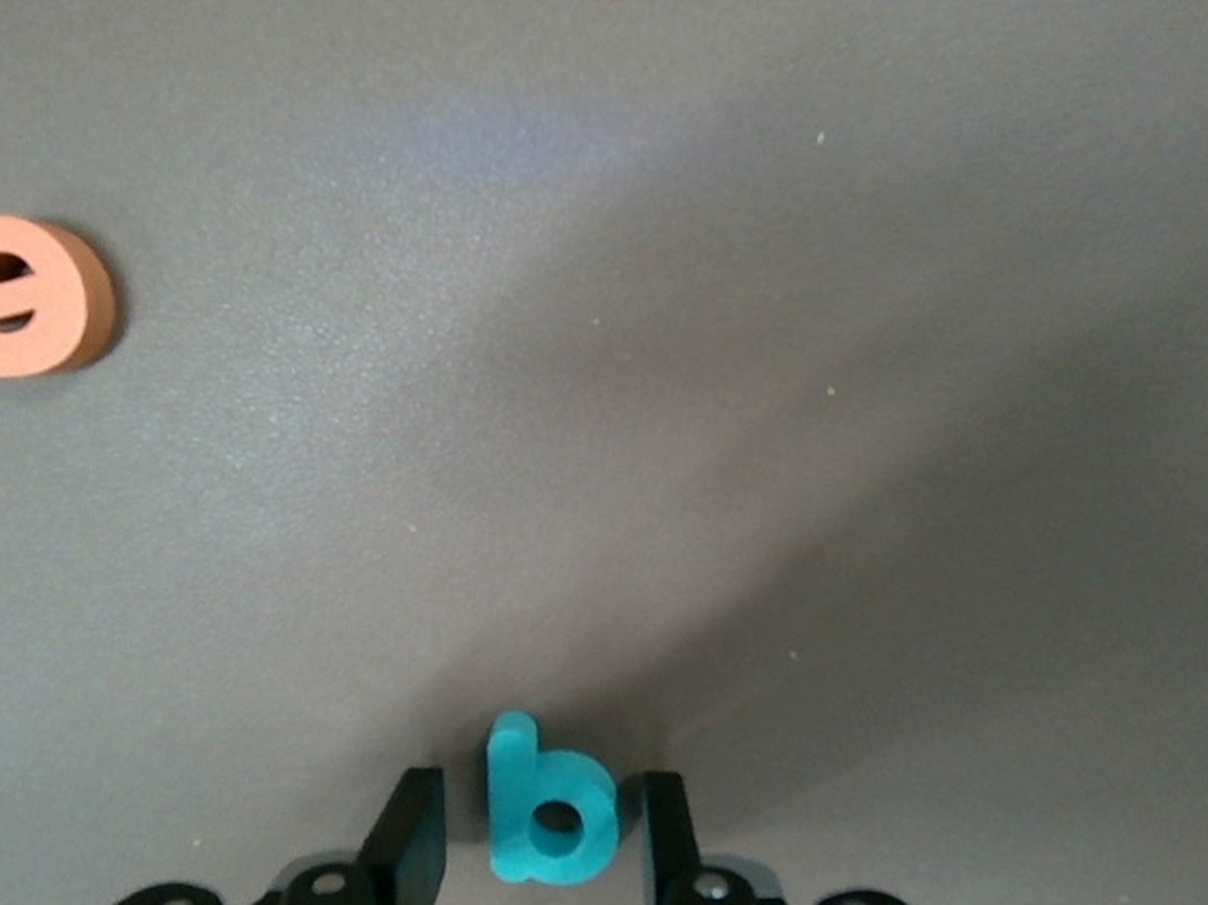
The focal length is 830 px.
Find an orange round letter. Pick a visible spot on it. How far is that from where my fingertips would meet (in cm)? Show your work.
Where the fingertips would meet: pixel (547, 820), depth ≈ 16.4 cm
Orange round letter: pixel (22, 284), depth ≈ 13.6 cm
Forward = object depth - fingertip depth = 13.6 - 16.4 = -2.8 cm
Right of the fingertips ≈ -8.5 cm
Down from the fingertips ≈ -9.8 cm
Distance = sqrt(forward^2 + right^2 + down^2) = sqrt((-2.8)^2 + (-8.5)^2 + (-9.8)^2) = 13.3 cm
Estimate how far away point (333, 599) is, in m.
0.15
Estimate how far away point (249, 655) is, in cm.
15.9
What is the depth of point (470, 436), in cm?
14.8
